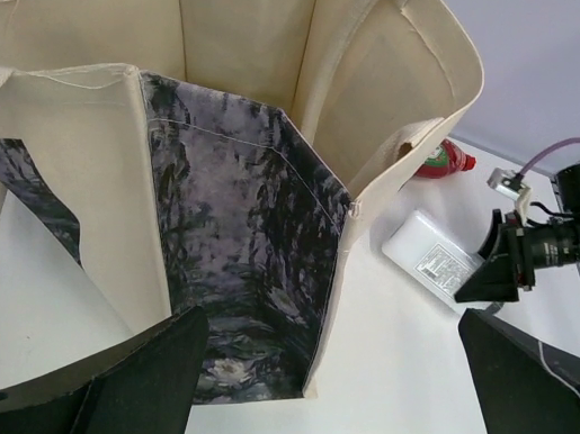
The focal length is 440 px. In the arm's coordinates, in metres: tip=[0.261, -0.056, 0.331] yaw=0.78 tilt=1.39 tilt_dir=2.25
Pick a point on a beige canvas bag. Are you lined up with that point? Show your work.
Beige canvas bag: at (372, 71)
Spot straight below the gripper: (161, 429)
Gap right in the picture ≈ 0.073 m
Gap up in the picture ≈ 0.264 m
Picture right, in the arm's axes = (cos(yaw), sin(yaw)) = (cos(0.78), sin(0.78)) = (0.711, 0.703)
Picture up, in the arm's axes = (-sin(yaw), cos(yaw)) = (-0.703, 0.711)
Move = gap right × picture right + gap up × picture up = 0.073 × (0.711, 0.703) + 0.264 × (-0.703, 0.711) = (-0.134, 0.239) m
Goal = tip + move = (0.261, -0.056) + (-0.134, 0.239) = (0.127, 0.183) m
Length of the move = √((-0.134)² + 0.239²) = 0.274 m
Lined up (within 0.02 m)? 0.274 ≥ 0.02, so no
